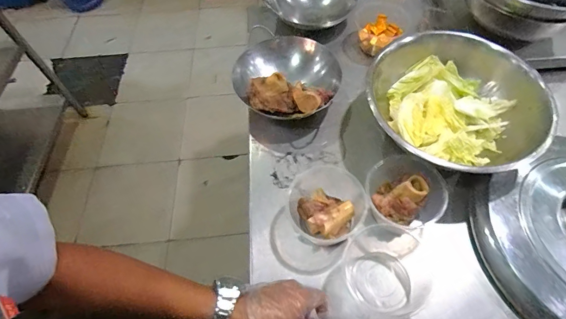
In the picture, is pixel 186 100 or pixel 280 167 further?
pixel 186 100

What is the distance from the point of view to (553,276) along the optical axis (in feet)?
1.868

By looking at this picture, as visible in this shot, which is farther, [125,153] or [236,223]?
[125,153]

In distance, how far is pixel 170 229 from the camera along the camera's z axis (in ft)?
5.332

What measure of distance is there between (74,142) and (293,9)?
1.444 meters

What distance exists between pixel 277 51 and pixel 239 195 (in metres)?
0.917

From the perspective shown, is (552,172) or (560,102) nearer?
(552,172)

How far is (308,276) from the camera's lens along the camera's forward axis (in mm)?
663

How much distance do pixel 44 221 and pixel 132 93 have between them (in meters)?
1.829

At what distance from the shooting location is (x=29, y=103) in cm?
185.4

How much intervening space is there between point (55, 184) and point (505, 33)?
1918mm

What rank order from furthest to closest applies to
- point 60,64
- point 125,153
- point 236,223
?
point 60,64 > point 125,153 > point 236,223

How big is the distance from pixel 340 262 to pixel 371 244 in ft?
0.223

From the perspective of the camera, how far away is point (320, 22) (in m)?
0.989

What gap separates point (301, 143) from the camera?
0.808 metres

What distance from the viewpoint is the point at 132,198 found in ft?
5.637

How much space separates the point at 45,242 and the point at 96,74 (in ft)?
6.781

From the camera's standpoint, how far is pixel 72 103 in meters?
1.986

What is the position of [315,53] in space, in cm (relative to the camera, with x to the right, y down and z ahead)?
(7.9, -25.6, 82.9)

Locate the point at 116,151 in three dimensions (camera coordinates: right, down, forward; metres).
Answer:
(-0.844, -0.048, 1.859)

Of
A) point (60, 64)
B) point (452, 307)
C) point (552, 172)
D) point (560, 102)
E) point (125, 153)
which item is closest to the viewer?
point (452, 307)

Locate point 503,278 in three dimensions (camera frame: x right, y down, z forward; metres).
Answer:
(0.383, 0.205, 0.594)

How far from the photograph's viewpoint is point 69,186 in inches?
68.26
